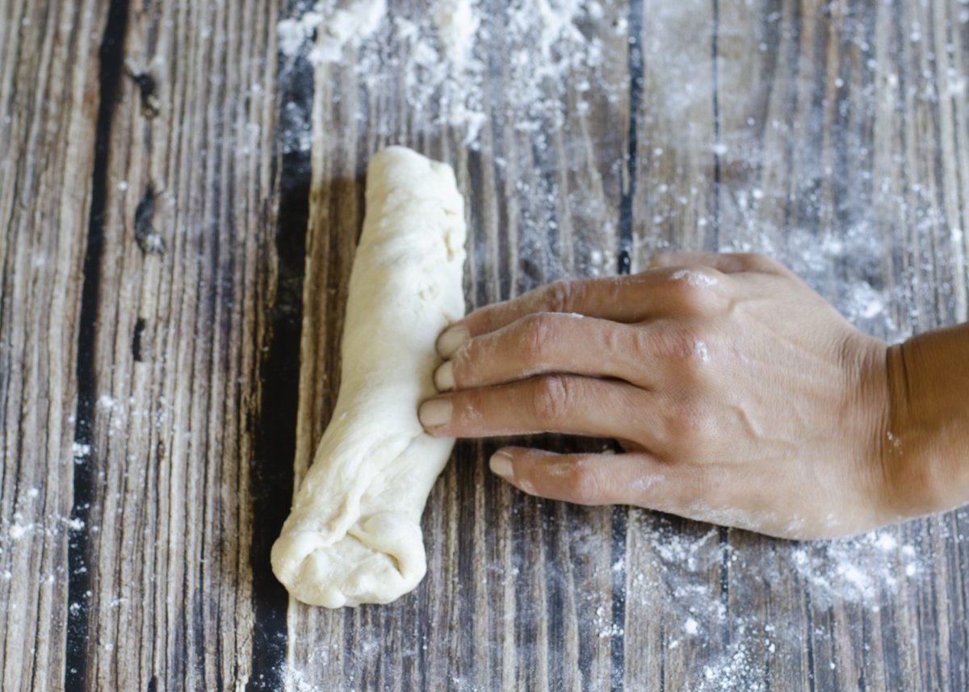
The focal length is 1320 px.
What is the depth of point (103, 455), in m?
0.514
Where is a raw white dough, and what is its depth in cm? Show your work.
Pixel: (381, 395)
Edges: (342, 604), (423, 158)
Size in the image = √((423 - 342)² + (604 - 158)²) = 453 px
True size ≈ 17.0 cm
Depth = focal length · true size / size in the image = 1320 · 17.0 / 453 = 49.5 cm
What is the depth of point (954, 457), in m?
0.487
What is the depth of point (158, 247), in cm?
54.2
